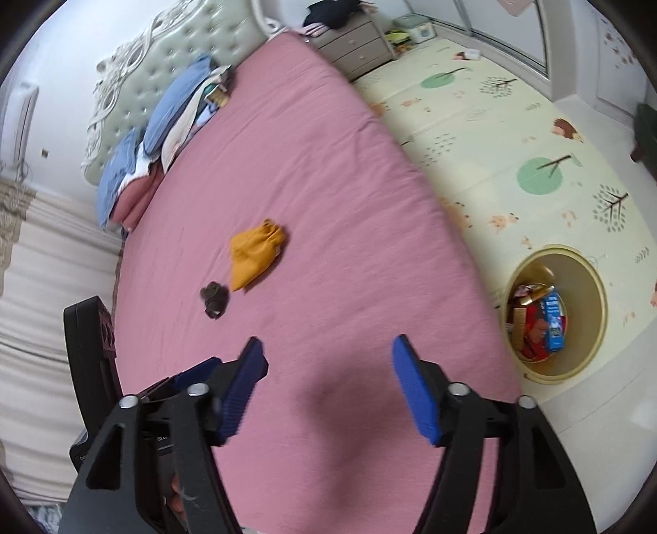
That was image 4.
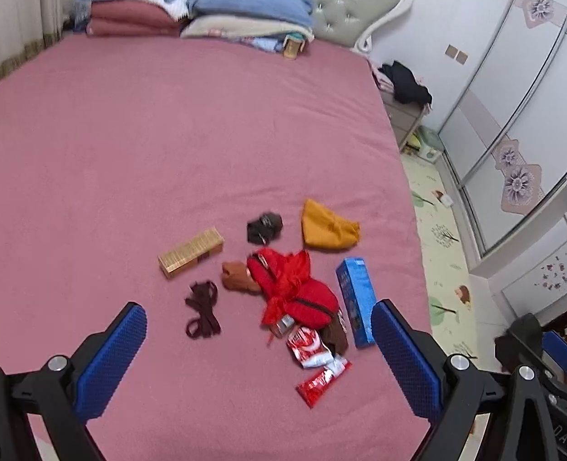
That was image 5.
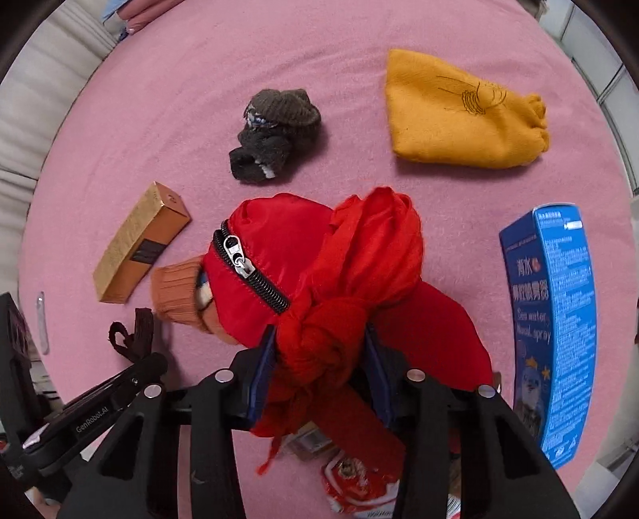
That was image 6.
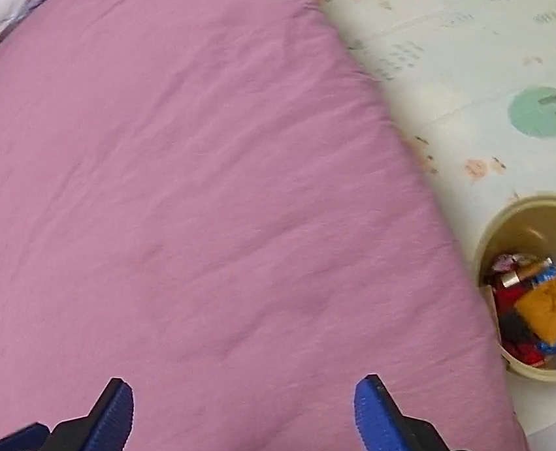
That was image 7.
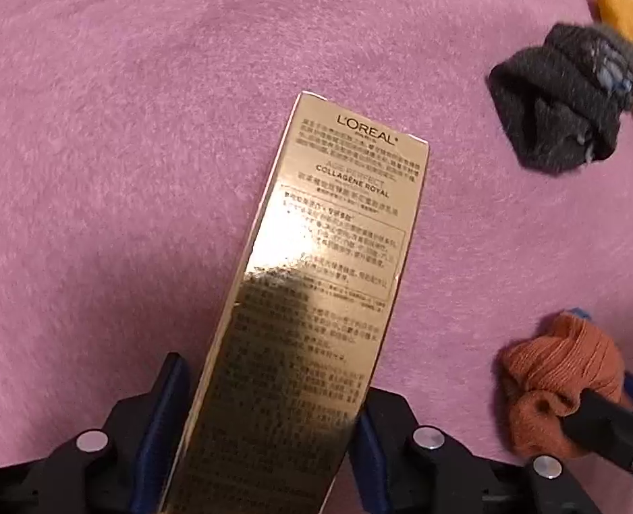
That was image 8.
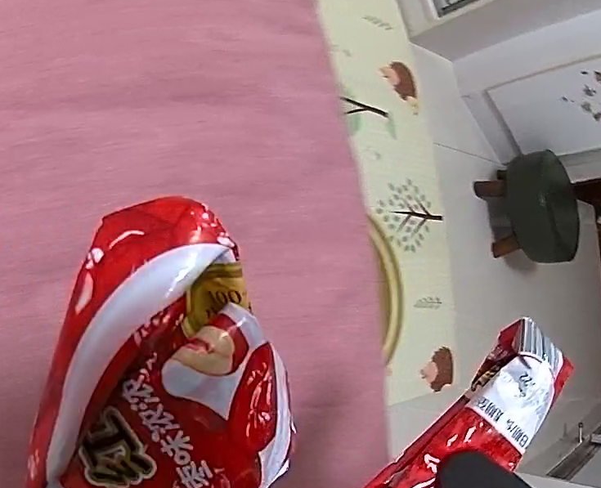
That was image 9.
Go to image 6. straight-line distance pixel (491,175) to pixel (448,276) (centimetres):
8.0
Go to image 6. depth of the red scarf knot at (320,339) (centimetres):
9.6
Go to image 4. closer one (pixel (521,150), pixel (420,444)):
pixel (420,444)
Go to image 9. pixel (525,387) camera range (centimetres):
15.3
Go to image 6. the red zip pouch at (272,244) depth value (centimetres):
12.0
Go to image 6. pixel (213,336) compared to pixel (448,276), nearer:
pixel (448,276)
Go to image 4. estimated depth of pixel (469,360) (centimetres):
24.4
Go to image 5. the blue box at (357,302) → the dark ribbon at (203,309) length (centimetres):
27.8
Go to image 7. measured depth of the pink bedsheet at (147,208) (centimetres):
49.3
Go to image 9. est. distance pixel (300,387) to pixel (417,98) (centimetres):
122.4
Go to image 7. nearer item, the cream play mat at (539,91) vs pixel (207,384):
pixel (207,384)
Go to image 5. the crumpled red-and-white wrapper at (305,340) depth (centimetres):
45.3
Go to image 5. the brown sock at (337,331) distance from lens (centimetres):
47.9
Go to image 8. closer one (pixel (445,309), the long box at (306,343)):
long box at (306,343)
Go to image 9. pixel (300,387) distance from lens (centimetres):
28.8
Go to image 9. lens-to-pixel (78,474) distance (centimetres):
7.5
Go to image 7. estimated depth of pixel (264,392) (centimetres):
35.0
